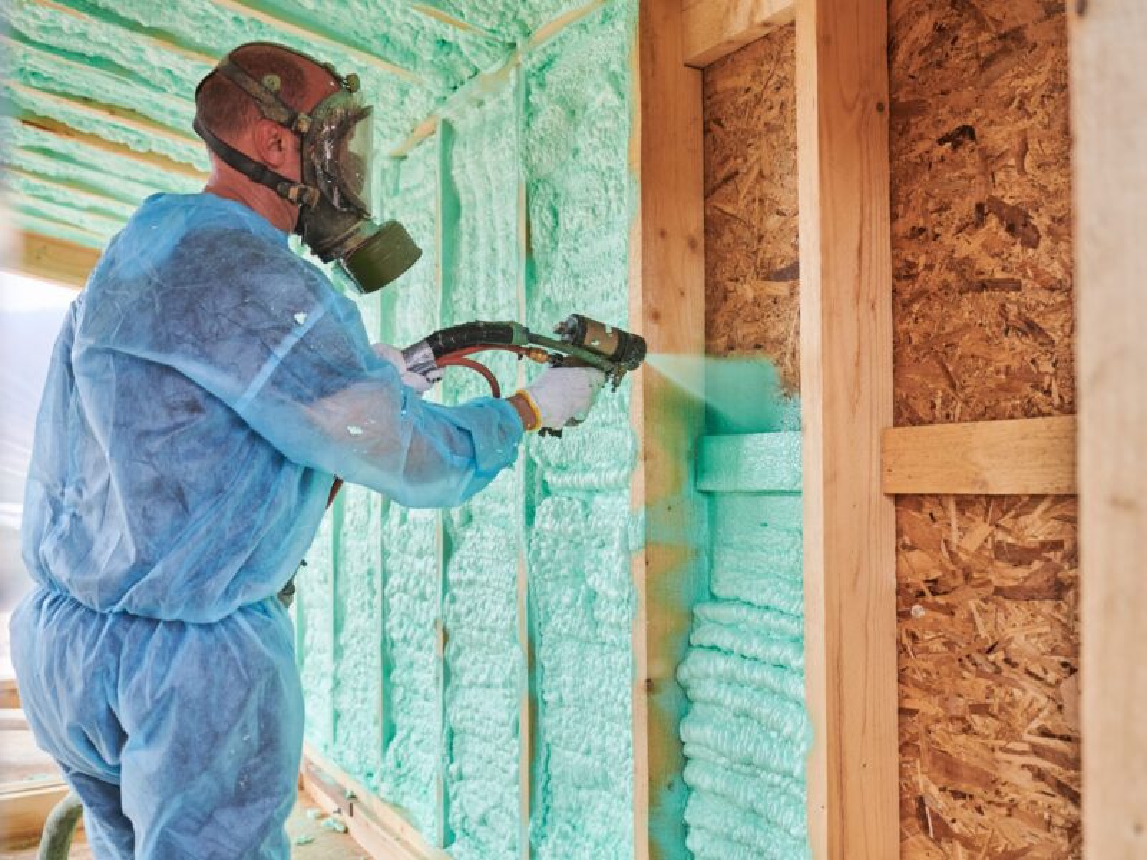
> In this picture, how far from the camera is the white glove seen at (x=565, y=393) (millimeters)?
I'd estimate 1614 mm.
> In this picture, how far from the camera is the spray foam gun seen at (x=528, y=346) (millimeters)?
I'd estimate 1657 mm.
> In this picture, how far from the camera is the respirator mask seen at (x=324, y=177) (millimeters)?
I'd estimate 1578 mm.
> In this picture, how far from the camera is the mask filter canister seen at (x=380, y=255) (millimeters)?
I'd estimate 1689 mm.
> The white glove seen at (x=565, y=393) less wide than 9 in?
yes
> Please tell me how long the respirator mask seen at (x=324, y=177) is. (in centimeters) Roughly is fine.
around 41 cm
